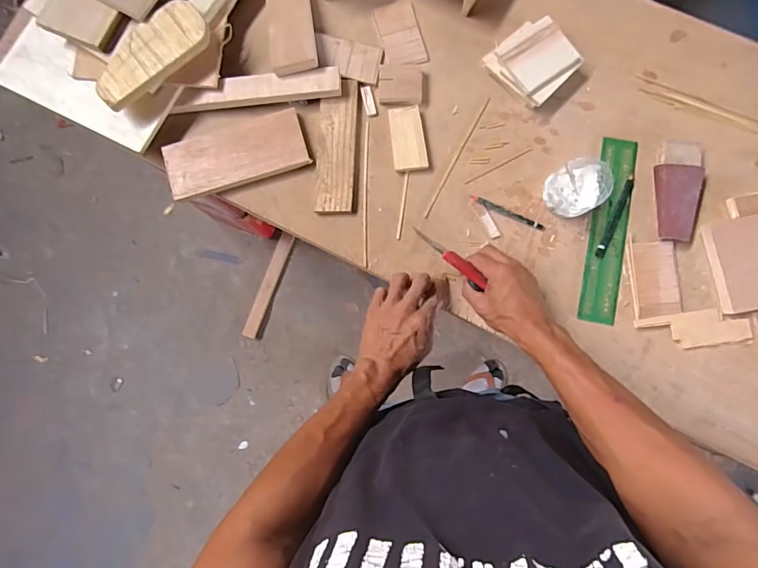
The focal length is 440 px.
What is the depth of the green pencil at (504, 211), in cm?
59.7
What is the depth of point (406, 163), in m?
0.601
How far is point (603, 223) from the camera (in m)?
0.587
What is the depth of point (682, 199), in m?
0.559
